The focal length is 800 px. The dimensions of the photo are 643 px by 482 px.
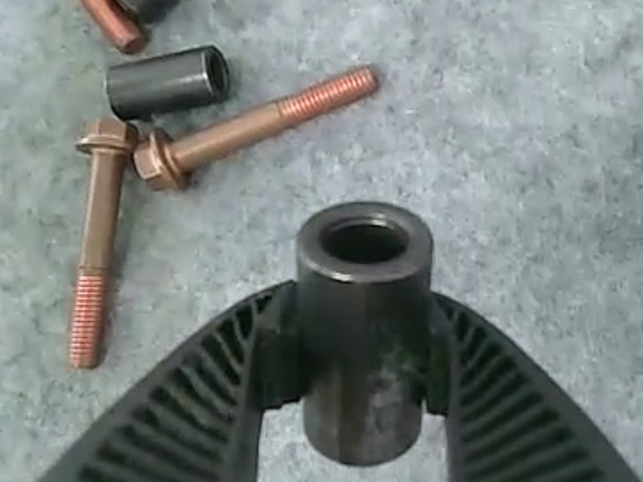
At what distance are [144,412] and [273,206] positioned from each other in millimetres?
145

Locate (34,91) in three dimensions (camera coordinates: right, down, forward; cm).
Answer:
(-9.7, -5.1, 28.2)

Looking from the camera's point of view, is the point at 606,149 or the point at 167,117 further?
the point at 167,117

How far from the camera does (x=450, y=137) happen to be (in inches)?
9.02

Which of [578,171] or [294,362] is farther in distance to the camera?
[578,171]

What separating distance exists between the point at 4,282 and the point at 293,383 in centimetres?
17.4

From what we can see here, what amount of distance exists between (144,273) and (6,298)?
47mm

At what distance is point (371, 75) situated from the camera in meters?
0.23

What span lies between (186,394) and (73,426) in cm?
15.8

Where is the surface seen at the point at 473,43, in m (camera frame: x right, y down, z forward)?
(0.045, -0.059, 0.233)

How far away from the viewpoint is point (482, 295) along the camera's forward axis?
0.22m

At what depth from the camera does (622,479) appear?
88mm

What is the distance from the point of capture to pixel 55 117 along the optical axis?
0.908 ft

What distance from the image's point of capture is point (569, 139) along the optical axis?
0.22m

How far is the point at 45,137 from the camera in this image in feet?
0.91

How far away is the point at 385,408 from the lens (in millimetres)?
121

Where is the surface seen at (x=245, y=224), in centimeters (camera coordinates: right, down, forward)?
(-2.3, -0.5, 24.5)

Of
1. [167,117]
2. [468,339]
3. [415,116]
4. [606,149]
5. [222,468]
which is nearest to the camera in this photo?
[222,468]

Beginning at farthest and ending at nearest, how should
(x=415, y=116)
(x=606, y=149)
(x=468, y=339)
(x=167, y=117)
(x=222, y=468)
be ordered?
1. (x=167, y=117)
2. (x=415, y=116)
3. (x=606, y=149)
4. (x=468, y=339)
5. (x=222, y=468)

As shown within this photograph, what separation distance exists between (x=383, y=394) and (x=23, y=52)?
0.724ft

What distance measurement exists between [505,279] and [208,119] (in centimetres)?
10.7

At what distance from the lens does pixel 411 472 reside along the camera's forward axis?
0.21 metres

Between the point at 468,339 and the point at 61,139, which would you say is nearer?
the point at 468,339
